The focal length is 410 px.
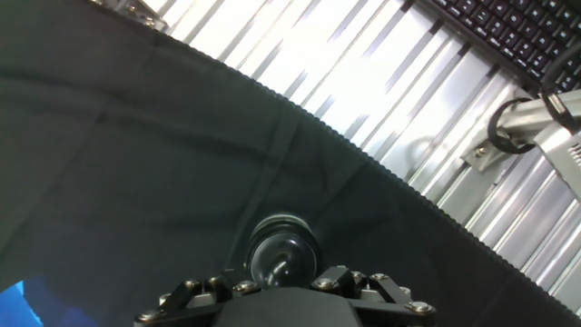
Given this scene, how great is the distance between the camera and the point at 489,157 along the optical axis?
1.444ft

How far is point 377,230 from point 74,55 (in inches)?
14.31

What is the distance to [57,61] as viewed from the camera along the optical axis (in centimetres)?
42.3

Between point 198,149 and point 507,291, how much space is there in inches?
14.40

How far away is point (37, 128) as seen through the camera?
423 mm

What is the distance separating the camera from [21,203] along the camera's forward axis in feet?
1.387

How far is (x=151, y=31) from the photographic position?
1.394 ft

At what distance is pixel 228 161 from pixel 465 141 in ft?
0.843

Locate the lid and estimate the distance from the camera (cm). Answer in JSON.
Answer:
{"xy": [283, 252], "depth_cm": 31.4}

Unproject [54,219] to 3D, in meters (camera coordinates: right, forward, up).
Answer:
(-0.245, 0.424, -0.061)

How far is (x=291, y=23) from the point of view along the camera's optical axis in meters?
0.439

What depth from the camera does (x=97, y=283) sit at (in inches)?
16.79

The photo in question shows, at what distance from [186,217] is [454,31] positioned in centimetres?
35.0

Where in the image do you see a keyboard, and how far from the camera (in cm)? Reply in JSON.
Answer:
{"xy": [508, 26], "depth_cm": 42.4}

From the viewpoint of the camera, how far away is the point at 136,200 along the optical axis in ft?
1.404

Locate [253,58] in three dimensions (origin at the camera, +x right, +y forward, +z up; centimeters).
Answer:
(-4.2, 43.6, 10.8)
